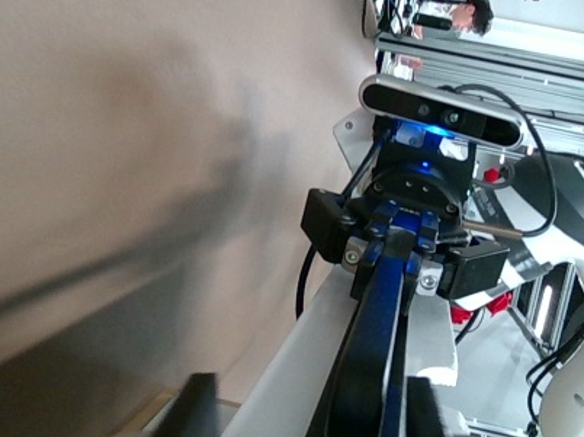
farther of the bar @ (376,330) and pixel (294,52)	pixel (294,52)
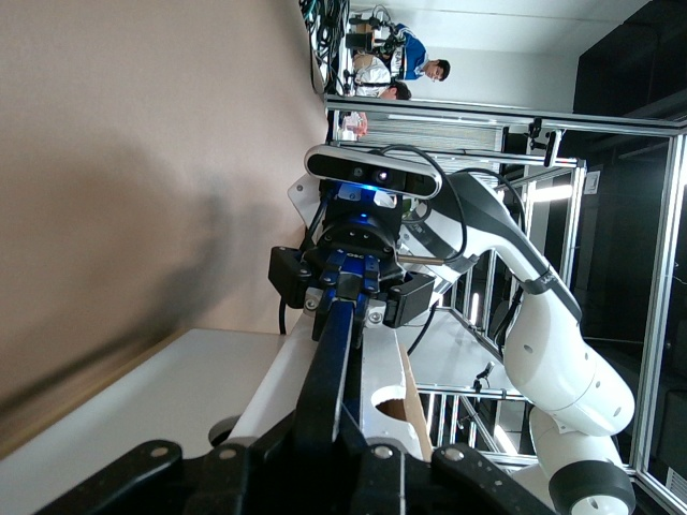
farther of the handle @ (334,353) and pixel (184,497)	the handle @ (334,353)
